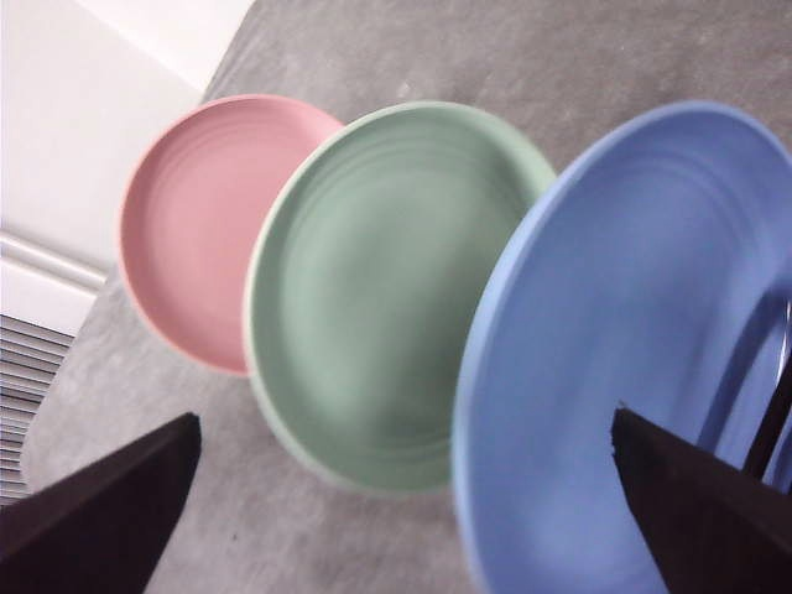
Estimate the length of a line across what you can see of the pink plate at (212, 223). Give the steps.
Physical size ≈ 17.9 cm
Edges: (164, 339), (258, 95)
Size in the image = √((258 - 164)² + (339 - 95)²) = 261 px
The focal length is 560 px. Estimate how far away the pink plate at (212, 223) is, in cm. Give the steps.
Depth = focal length × physical size / size in the image = 560 × 17.9 / 261 = 38.4 cm
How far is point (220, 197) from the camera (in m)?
0.405
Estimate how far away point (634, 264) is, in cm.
20.5
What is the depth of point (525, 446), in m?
0.187
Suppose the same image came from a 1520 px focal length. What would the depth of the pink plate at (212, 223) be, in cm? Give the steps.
Depth = focal length × physical size / size in the image = 1520 × 17.9 / 261 = 104.2 cm
